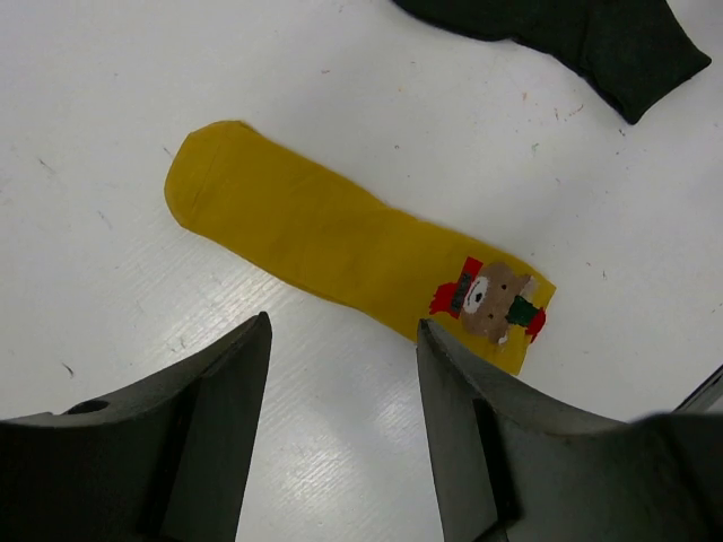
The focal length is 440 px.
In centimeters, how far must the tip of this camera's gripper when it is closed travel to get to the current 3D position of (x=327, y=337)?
16.7

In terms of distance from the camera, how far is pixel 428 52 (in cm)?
32.6

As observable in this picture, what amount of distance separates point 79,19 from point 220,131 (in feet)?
0.437

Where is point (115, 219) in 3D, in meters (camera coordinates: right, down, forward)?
(-0.172, -0.038, 0.310)

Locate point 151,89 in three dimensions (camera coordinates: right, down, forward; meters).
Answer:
(-0.149, -0.132, 0.315)

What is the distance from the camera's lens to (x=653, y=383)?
32.4 centimetres

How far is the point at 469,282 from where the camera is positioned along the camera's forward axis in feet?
1.011

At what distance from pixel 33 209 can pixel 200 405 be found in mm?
305

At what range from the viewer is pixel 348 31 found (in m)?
0.324

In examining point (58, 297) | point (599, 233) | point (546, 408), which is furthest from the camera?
point (599, 233)

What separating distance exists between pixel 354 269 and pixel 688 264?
0.252 m

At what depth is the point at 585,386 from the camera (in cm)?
32.1

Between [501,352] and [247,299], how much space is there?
18.0 cm

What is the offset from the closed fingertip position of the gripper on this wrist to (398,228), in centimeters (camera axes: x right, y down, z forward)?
(3.2, -4.9, 15.5)

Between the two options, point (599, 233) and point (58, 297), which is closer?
point (58, 297)

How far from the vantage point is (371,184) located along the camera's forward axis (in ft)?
1.048

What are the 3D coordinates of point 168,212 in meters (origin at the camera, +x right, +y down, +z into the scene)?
(-0.135, -0.043, 0.312)

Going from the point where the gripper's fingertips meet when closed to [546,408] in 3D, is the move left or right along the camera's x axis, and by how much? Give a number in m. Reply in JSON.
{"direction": "right", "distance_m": 0.038}

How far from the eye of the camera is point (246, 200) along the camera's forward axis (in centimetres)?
30.7

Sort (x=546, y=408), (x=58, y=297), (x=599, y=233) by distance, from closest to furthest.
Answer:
1. (x=546, y=408)
2. (x=58, y=297)
3. (x=599, y=233)

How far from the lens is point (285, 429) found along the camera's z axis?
12.20 inches

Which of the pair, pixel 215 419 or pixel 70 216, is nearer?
pixel 215 419

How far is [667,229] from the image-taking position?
32.9 cm

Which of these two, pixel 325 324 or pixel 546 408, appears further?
pixel 325 324

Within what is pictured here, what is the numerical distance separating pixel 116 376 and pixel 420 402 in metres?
0.214

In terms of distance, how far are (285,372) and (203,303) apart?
0.246 feet

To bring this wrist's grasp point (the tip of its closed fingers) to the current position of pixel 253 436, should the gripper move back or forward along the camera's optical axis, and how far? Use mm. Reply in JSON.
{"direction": "back", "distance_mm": 19}
